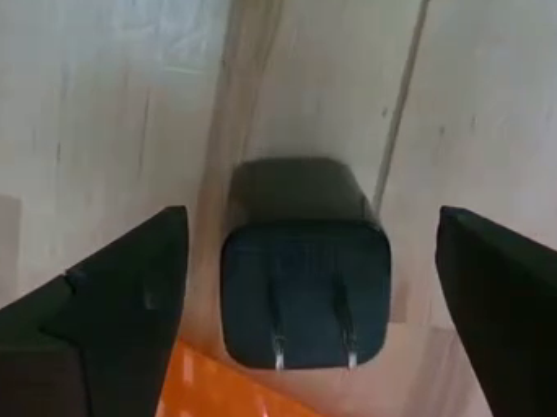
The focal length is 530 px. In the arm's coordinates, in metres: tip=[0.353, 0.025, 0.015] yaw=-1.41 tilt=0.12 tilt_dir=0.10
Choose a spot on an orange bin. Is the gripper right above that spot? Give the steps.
Orange bin: at (215, 406)
Where the gripper would land: (323, 232)
Error right in the picture: about -0.025 m
Error up in the picture: about -0.056 m
Picture right, in the arm's axes = (cos(yaw), sin(yaw)) = (cos(-1.41), sin(-1.41)) = (0.160, -0.987)
Picture up, in the arm's axes = (-sin(yaw), cos(yaw)) = (0.987, 0.160)
Move = error right * picture right + error up * picture up = -0.025 * (0.160, -0.987) + (-0.056) * (0.987, 0.160) = (-0.059, 0.016) m
Target = tip + move = (0.353, 0.025) + (-0.059, 0.016) = (0.294, 0.041) m
Length of the move = sqrt((-0.059)^2 + 0.016^2) = 0.061 m
Lined up (within 0.02 m)? 0.061 >= 0.02, so no
